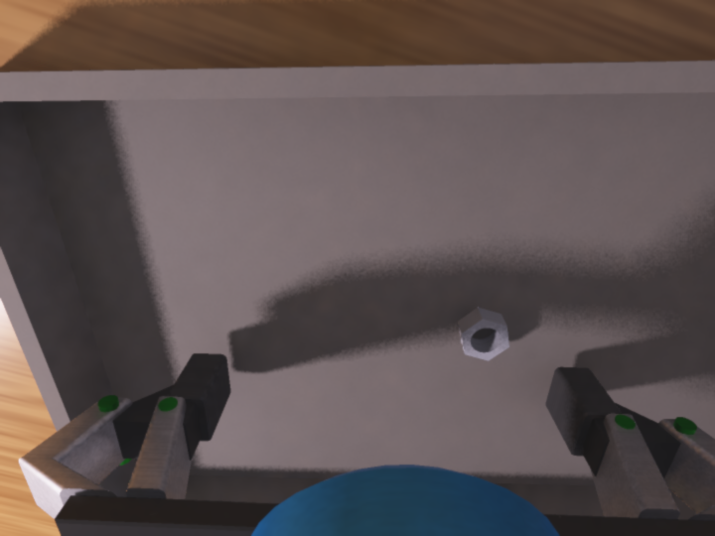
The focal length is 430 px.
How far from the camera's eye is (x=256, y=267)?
0.125 m

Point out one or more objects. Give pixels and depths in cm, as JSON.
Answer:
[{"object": "tray", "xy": [366, 257], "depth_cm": 12.2}, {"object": "nut", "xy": [489, 342], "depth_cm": 12.9}]

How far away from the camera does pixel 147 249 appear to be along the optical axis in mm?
124

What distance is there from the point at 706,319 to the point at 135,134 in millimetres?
167

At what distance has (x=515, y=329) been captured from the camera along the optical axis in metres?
0.130

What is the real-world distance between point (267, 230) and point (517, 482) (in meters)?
0.128

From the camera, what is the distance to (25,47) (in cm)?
10.5

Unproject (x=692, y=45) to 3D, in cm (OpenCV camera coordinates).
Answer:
(7.7, -5.1, 9.9)

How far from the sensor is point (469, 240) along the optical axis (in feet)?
0.389

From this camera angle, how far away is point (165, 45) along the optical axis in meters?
0.104

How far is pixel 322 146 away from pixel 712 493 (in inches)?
4.85

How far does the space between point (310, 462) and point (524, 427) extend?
0.077m

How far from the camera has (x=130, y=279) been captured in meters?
0.128

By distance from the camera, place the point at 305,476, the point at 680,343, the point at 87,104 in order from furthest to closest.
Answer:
1. the point at 305,476
2. the point at 680,343
3. the point at 87,104

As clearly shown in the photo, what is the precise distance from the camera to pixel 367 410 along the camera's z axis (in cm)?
14.6

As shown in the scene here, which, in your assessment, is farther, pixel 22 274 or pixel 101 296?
pixel 101 296

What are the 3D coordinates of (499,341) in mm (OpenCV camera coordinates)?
(41, 21, 125)

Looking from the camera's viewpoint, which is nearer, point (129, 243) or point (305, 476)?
point (129, 243)
